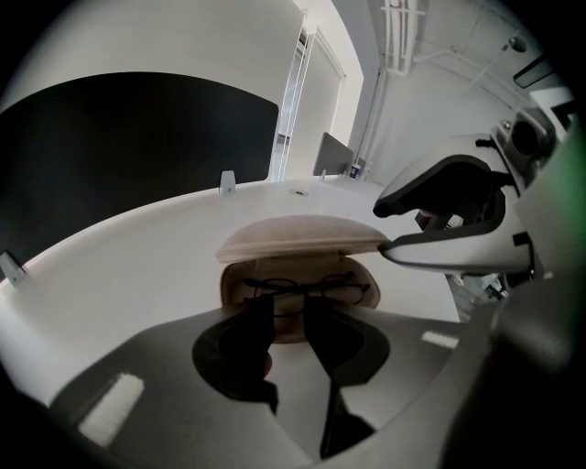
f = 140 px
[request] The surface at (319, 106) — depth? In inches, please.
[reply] 33.0 inches from the camera.
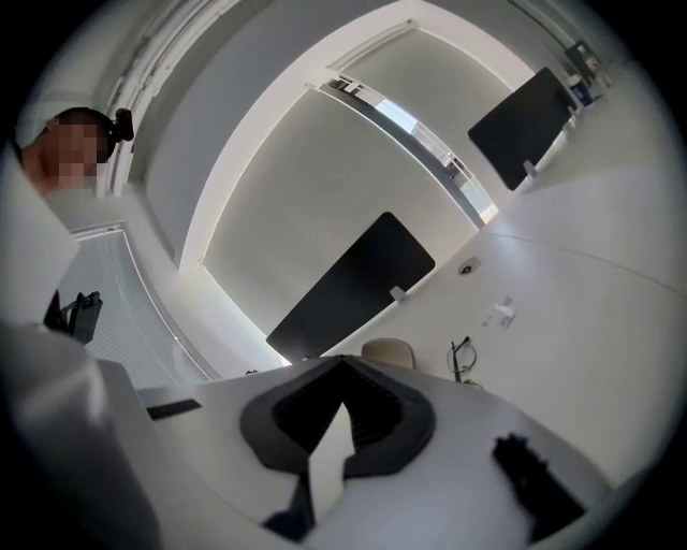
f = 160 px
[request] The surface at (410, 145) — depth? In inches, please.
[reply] 23.0 inches from the camera.
